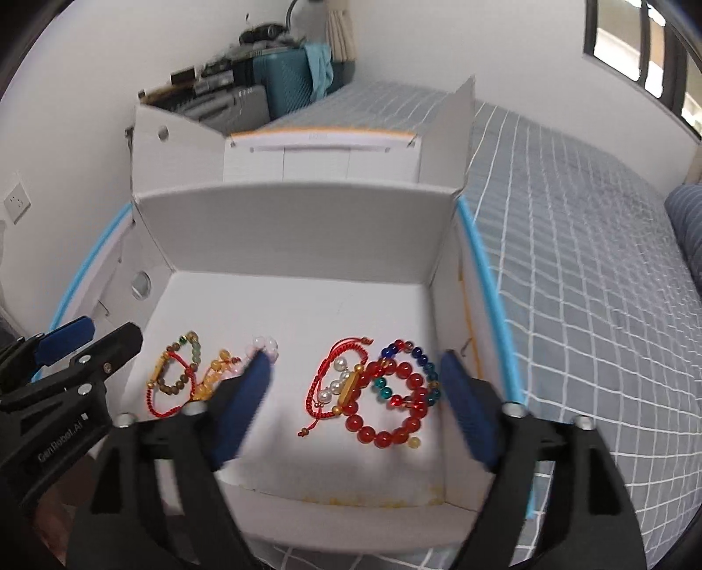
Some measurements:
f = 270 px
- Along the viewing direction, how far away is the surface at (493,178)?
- 49.7 cm
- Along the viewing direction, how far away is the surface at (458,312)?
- 18.9 cm
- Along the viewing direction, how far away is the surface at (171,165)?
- 26.1 cm
